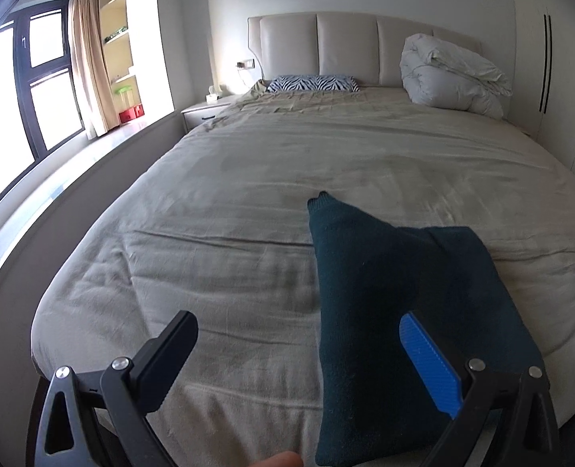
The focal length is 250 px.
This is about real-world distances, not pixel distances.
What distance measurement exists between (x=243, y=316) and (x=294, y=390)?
0.303ft

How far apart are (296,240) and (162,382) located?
0.265 meters

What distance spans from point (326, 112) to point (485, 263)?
832mm

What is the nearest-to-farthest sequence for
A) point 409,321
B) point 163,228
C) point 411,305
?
point 409,321 → point 411,305 → point 163,228

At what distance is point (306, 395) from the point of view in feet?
0.579

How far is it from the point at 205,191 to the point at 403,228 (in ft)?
1.113

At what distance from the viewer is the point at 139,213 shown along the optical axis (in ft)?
1.298

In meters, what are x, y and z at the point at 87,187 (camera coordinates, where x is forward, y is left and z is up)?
(0.864, 0.950, 0.224)

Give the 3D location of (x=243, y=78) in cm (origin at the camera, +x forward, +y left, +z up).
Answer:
(168.3, 36.8, 125.1)

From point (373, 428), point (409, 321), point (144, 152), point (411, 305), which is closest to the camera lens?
point (409, 321)

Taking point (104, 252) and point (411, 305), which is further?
point (104, 252)

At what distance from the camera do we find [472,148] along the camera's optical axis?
0.584 metres

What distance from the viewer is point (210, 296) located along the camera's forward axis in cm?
25.9

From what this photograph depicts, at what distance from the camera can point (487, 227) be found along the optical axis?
32.4cm

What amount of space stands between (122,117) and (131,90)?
251 millimetres

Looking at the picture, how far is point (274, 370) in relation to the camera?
0.642ft

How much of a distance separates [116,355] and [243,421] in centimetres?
15.9

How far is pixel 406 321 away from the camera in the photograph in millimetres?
98

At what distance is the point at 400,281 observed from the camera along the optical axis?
0.210 m

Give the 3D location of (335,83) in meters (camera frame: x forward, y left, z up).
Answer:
(1.328, -0.292, 0.952)

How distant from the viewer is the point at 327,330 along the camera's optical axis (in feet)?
0.593

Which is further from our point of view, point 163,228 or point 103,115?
point 103,115

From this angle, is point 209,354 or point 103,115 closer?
point 209,354
